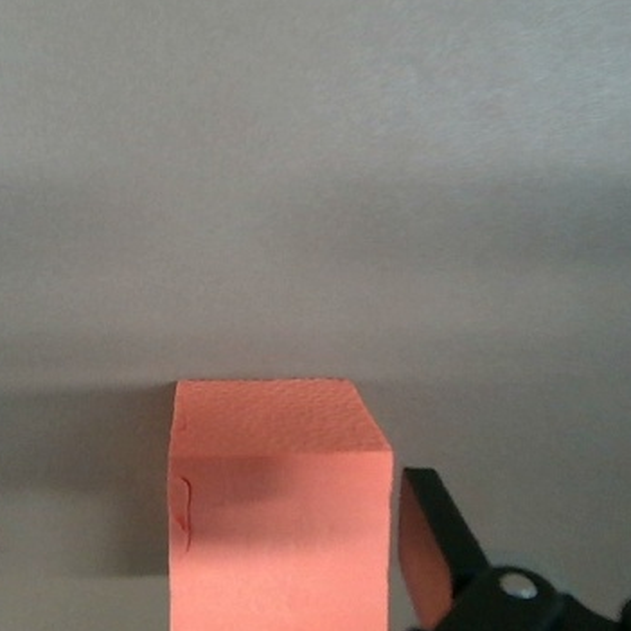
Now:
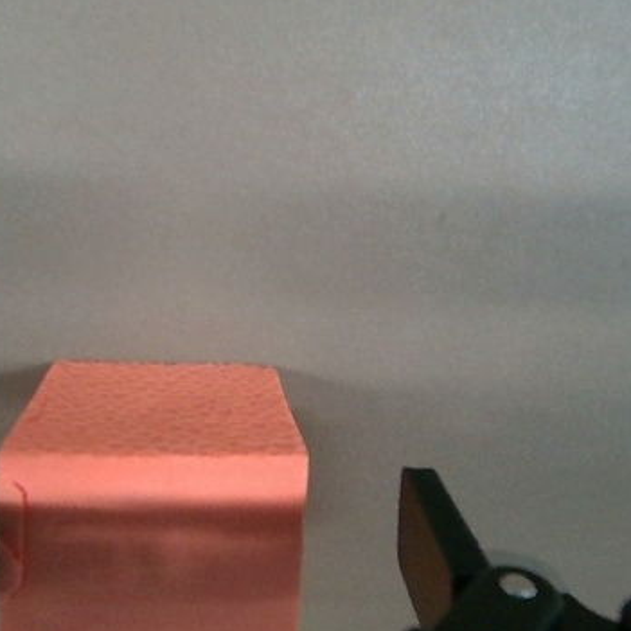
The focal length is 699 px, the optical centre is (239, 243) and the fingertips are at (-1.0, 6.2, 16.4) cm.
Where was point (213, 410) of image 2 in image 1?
[312, 417]
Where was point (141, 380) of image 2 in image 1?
[249, 394]
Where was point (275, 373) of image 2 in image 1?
[352, 385]
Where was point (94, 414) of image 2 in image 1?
[225, 423]
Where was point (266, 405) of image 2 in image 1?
[352, 412]
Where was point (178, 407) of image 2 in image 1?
[285, 415]
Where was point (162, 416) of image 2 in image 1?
[276, 423]
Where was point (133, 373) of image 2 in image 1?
[242, 388]
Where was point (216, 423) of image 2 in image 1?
[318, 427]
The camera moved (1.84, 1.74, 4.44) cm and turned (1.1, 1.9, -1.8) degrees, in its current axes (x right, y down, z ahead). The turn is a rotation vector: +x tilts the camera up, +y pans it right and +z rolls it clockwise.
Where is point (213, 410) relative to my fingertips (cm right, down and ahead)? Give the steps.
Same point in image 1: (312, 417)
Lens distortion: small
Corrected for the turn = (312, 417) rotated by (-1.1, -1.9, 1.8) degrees = (283, 433)
Disparity in x = 283 - 213 = 70 px
Pixels from centre = 283 - 239 = 44 px
Depth = (focal length * move right - pixels from centre * move ahead) / disparity = (699 * 1.84 - 44 * 4.44) / 70 = (1286.16 - 195.36) / 70 = 1090.8 / 70 = 15.6 cm
Right of the camera = (x - centre x) * depth / focal length = (213 - 239) * 15.6 / 699 = -0.6 cm
Down from the camera = (y - centre y) * depth / focal length = (410 - 243) * 15.6 / 699 = 3.7 cm
From the fingertips = (right, down, depth) - fingertips = (-0.6, 3.7, 15.6) - (-1.0, 6.2, 16.4) = (0.4, -2.5, -0.8) cm
Would the fingertips close on that exact spot? no
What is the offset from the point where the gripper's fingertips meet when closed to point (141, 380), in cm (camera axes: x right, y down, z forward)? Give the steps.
Same point in image 1: (249, 394)
Lens distortion: small
Corrected for the turn = (249, 394) rotated by (-1.1, -1.9, 1.8) degrees = (221, 408)
Disparity in x = 221 - 141 = 80 px
Pixels from centre = 221 - 239 = -18 px
Depth = (focal length * move right - pixels from centre * move ahead) / disparity = (699 * 1.84 - (-18) * 4.44) / 80 = (1286.16 - (-79.92)) / 80 = 1366.08 / 80 = 17.1 cm
Right of the camera = (x - centre x) * depth / focal length = (141 - 239) * 17.1 / 699 = -2.4 cm
Down from the camera = (y - centre y) * depth / focal length = (380 - 243) * 17.1 / 699 = 3.4 cm
From the fingertips = (right, down, depth) - fingertips = (-2.4, 3.4, 17.1) - (-1.0, 6.2, 16.4) = (-1.4, -2.8, 0.7) cm
Would the fingertips close on that exact spot? no
